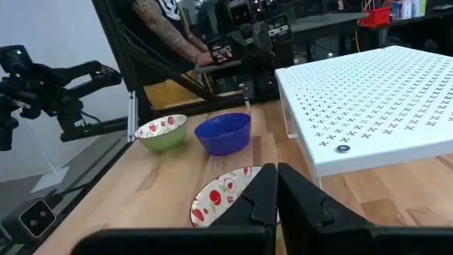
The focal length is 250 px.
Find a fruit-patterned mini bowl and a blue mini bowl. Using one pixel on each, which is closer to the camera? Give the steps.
Fruit-patterned mini bowl: pixel (161, 139), depth ~ 52.8 cm
Blue mini bowl: pixel (219, 138), depth ~ 47.4 cm
Comparison: 47.4 < 52.8
Answer: blue mini bowl
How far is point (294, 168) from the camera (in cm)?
41.3
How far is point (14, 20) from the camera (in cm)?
199.0
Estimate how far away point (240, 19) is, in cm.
54.1
